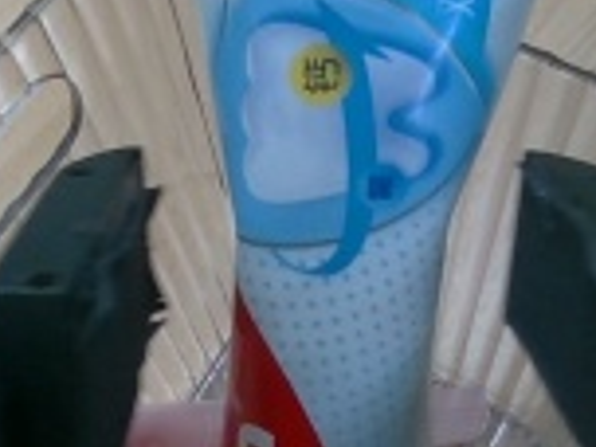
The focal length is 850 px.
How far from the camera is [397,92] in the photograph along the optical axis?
74 millimetres

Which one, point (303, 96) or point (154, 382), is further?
point (154, 382)

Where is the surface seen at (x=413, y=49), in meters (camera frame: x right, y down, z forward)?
(0.010, -0.015, 0.073)

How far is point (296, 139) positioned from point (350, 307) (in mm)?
17

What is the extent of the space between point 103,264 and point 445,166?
1.34 inches

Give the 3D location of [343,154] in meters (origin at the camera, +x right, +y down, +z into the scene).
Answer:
(0.004, -0.006, 0.075)

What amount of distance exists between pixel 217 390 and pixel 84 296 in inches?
5.08

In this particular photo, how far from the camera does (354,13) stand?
72 millimetres

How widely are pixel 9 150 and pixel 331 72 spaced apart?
19.4cm

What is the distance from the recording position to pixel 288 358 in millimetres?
90

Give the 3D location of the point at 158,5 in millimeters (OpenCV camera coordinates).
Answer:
(-44, -69, 271)

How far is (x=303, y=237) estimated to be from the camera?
0.077m

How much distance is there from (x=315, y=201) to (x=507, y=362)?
139mm

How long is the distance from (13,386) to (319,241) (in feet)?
0.101

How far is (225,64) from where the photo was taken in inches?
2.99

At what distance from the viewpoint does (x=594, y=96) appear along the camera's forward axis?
0.762ft

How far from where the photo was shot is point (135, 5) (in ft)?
0.892

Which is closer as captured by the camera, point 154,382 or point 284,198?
point 284,198

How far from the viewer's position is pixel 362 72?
0.074 meters

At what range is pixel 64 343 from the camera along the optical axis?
76mm
